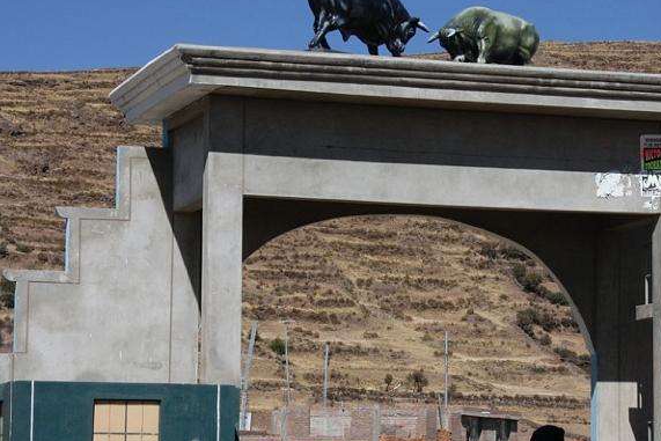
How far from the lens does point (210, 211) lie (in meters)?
21.9

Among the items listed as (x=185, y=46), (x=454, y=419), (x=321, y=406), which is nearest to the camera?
(x=185, y=46)

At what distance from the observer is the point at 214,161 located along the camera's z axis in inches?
870

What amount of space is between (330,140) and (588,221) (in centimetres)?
488

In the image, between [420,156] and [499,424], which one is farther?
[499,424]

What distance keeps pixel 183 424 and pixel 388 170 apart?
4.57 meters

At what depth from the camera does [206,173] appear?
22.1m

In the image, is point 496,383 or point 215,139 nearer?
point 215,139

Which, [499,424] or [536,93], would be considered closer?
[536,93]

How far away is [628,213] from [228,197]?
19.0ft

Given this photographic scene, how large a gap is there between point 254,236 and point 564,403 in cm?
4982

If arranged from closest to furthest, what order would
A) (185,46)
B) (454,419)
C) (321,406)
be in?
(185,46) < (454,419) < (321,406)

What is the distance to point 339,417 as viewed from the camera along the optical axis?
5342 cm

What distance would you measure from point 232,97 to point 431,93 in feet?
8.79

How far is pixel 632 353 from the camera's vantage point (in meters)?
24.9

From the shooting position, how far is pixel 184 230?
24.0 m

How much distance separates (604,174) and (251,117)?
513 cm

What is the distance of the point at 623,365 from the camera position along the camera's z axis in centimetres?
2487

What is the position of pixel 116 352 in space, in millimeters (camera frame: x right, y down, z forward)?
(-3014, 1860, 23524)

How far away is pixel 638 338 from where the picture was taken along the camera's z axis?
24838mm

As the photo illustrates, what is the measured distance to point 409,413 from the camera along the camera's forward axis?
178ft

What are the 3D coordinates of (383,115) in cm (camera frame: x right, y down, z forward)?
(73, -145, 2285)

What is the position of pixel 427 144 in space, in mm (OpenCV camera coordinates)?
(1344, -1056, 22970)
